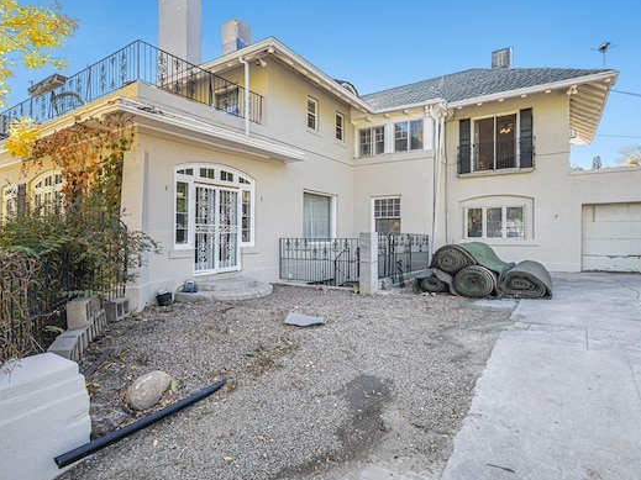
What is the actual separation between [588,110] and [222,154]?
12158 millimetres

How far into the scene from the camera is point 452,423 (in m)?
2.78

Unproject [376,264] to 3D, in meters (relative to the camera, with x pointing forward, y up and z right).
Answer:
(8.32, -0.56, 1.27)

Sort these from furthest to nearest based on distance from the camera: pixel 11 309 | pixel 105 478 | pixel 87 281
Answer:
pixel 87 281 > pixel 11 309 > pixel 105 478

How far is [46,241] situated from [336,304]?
4.67 metres

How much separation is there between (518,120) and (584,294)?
676cm

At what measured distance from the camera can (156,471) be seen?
2257 mm

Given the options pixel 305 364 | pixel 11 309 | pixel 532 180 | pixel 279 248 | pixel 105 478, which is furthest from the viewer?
pixel 532 180

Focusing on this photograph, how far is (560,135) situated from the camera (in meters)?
11.4

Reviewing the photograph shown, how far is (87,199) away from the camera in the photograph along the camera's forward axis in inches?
239

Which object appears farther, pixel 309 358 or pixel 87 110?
pixel 87 110

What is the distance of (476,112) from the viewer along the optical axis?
12574 mm

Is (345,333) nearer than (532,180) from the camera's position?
Yes

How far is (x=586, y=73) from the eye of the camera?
10.7 meters

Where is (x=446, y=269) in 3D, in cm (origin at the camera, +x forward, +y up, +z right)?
(818, -66, 282)

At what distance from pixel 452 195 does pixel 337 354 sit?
33.6ft

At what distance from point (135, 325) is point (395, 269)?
21.0ft

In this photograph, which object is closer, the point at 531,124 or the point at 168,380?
the point at 168,380

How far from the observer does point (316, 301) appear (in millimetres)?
7234

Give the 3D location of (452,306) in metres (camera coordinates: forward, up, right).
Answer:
(6.94, -1.27, 2.50)

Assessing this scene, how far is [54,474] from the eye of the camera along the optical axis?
223cm

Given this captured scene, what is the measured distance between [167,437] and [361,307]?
4.49 m

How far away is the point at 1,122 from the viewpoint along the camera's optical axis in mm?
11404
